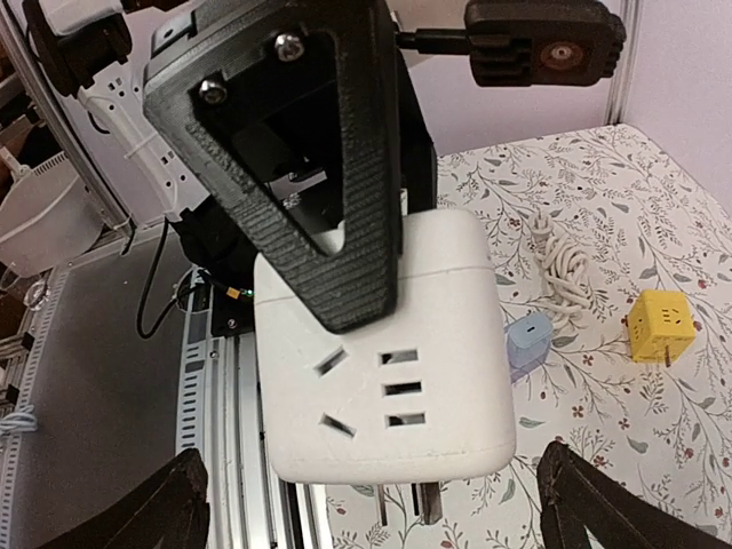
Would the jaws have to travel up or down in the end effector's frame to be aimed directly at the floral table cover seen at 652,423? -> down
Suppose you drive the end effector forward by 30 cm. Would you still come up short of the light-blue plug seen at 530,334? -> no
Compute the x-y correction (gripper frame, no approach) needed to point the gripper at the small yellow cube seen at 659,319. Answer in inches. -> 11.9 right, 3.7 down
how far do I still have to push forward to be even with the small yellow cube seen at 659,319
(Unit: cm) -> 21.0
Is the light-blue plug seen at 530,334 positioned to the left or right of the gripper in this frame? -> right
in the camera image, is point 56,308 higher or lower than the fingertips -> higher
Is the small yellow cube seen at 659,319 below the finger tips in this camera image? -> no
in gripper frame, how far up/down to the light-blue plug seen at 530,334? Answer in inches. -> 4.1 down
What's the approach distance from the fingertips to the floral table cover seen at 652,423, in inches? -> 6.0
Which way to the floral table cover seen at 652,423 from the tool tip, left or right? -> right
